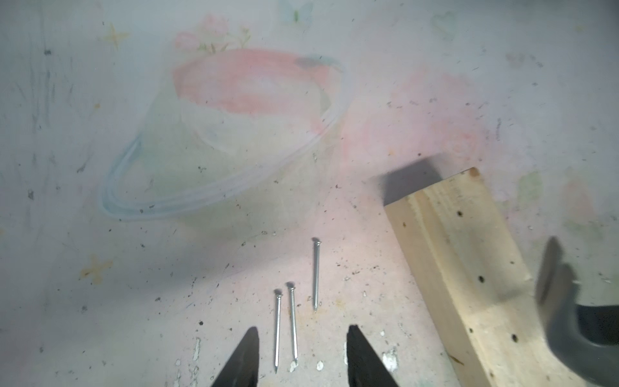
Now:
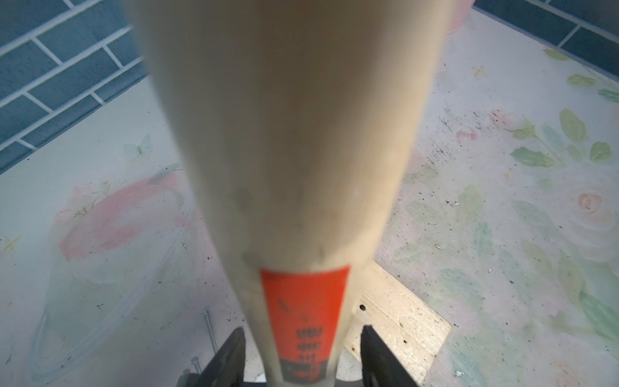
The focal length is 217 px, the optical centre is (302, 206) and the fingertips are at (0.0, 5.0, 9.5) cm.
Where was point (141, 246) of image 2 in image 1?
[266, 129]
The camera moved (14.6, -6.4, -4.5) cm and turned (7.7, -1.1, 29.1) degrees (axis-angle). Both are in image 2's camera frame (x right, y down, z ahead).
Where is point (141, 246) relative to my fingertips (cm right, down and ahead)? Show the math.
Same point in image 1: (266, 129)
Lens distortion: small
With the camera's turn undone = (266, 129) rotated by (-7.7, 1.1, -29.1) degrees = (247, 184)
Shift in x = 247 - 141 = 106 px
Pixels from centre = 247 - 302 = -55 px
Depth = (focal length × move right - pixels from centre × move ahead) / shift = (217 × 14.6 - (-55) × (-4.5)) / 106 = (3168.2 - 247.5) / 106 = 2920.7 / 106 = 27.6 cm
Right of the camera ≈ -20.5 cm
Down from the camera ≈ 4.6 cm
Offset = (right, down, depth) - fingertips = (-20.5, 4.6, 27.6) - (0.0, 5.0, 9.5) = (-20.5, -0.4, 18.1) cm
Between the fingers? no
